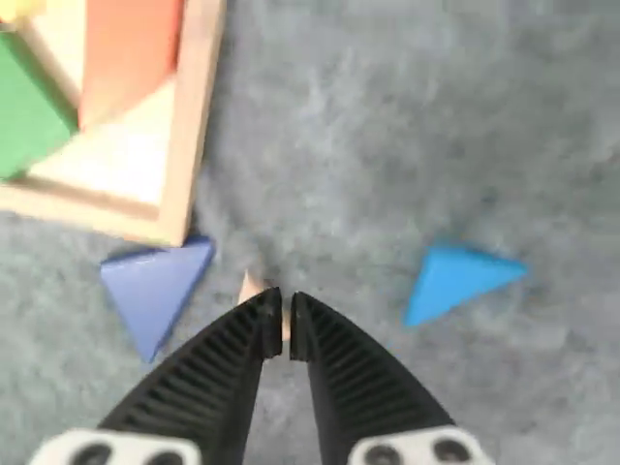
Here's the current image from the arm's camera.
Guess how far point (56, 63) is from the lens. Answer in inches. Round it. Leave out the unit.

5

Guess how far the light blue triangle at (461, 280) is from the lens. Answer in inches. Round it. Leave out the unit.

6

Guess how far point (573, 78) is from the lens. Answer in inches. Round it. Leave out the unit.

5

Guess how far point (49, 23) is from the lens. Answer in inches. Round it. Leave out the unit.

5

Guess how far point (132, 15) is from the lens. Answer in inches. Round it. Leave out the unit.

5

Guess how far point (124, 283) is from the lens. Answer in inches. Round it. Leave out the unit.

7

